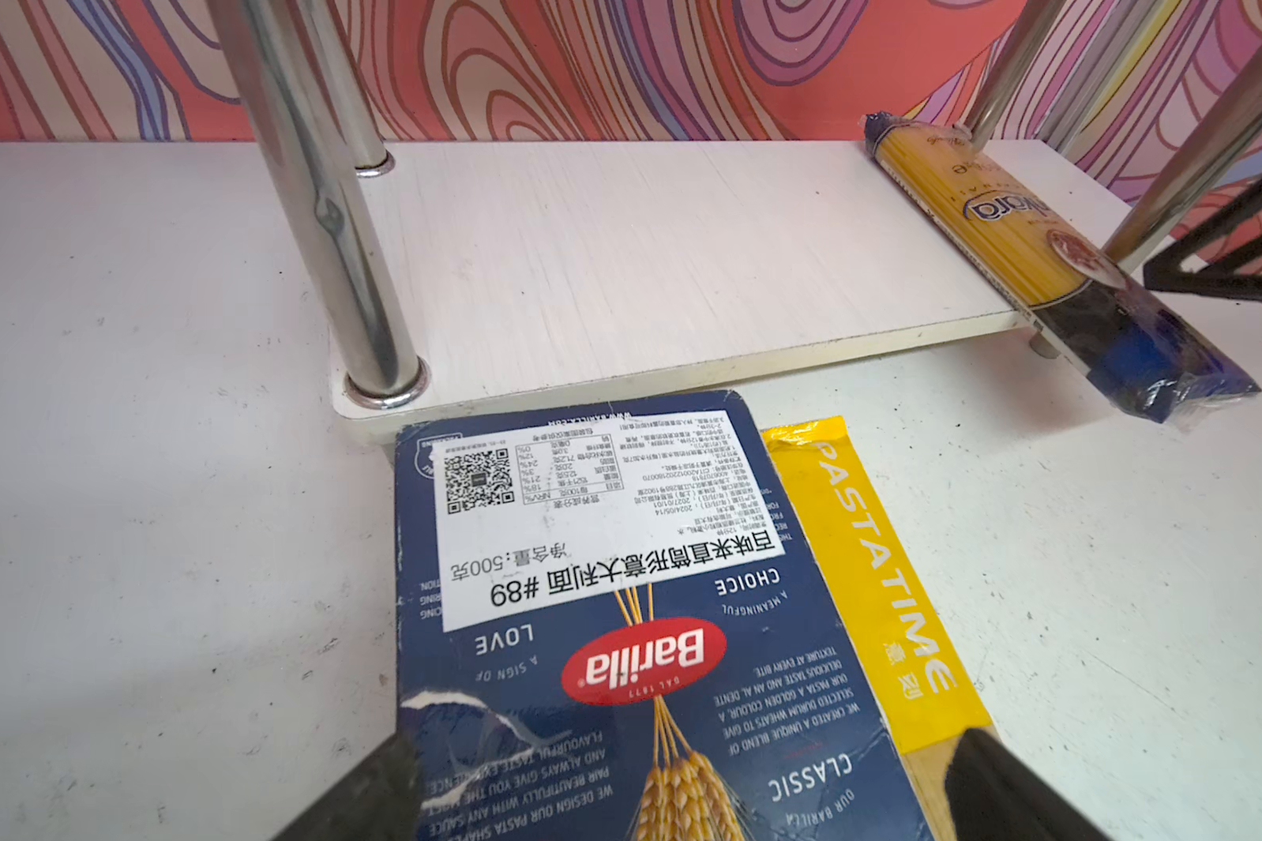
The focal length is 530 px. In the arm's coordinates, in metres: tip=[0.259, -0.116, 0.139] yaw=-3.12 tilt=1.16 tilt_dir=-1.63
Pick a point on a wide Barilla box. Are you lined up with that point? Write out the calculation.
Wide Barilla box: at (643, 722)
Spot straight below the gripper: (640, 816)
Error right in the image ≈ -0.001 m
Error up in the image ≈ 0.021 m
Image right, in the arm's axes = (cos(yaw), sin(yaw)) = (cos(-3.12), sin(-3.12)) = (-1.000, -0.022)
Image up, in the arm's axes = (-sin(yaw), cos(yaw)) = (0.022, -1.000)
Move = error right × image right + error up × image up = -0.001 × (-1.000, -0.022) + 0.021 × (0.022, -1.000) = (0.001, -0.021) m
New position = tip + move = (0.259, -0.116) + (0.001, -0.021) = (0.260, -0.137) m
Distance to move = √(0.001² + (-0.021)²) = 0.021 m
Lined up (within 0.02 m)? 0.021 ≥ 0.02, so no
